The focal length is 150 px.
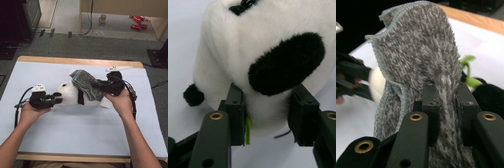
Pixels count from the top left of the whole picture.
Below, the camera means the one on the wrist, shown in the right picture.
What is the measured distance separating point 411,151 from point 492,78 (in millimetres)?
276

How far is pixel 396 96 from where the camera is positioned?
11.7 cm

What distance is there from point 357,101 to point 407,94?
0.302 m

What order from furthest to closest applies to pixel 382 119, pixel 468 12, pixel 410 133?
pixel 468 12 > pixel 382 119 > pixel 410 133

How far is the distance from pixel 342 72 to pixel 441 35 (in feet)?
0.699

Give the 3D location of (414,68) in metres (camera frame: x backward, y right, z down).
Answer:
(-0.115, -0.004, -0.011)

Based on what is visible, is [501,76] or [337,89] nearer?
[337,89]

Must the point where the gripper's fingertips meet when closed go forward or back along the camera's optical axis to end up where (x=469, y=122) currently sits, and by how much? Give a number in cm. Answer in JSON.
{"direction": "back", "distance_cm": 3.6}

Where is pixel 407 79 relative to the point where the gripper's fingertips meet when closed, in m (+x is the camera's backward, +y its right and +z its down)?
(-0.002, -0.026, -0.010)

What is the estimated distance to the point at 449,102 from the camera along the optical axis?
0.087 metres

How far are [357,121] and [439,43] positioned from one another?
11.58 inches

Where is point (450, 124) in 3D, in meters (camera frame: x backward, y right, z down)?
(-0.082, 0.017, 0.022)

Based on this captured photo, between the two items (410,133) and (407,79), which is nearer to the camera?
(410,133)

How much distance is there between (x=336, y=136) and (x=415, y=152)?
0.344 m

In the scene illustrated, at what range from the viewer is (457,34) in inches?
15.55

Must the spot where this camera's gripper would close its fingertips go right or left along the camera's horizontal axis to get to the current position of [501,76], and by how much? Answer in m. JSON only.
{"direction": "right", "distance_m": 0.140}

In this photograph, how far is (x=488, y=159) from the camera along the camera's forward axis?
0.059 m

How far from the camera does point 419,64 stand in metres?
0.114

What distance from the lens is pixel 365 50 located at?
1.612ft

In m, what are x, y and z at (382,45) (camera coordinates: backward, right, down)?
(-0.118, -0.028, -0.029)

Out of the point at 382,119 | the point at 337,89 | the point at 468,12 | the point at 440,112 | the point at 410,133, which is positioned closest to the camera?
the point at 410,133

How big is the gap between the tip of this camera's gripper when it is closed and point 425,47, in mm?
36

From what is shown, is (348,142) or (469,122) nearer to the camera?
(469,122)

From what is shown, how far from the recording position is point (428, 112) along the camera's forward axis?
77 mm

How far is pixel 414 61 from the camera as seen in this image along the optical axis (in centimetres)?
11.6

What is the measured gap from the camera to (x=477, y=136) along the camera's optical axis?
6.7 centimetres

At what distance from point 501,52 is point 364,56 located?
1.246 feet
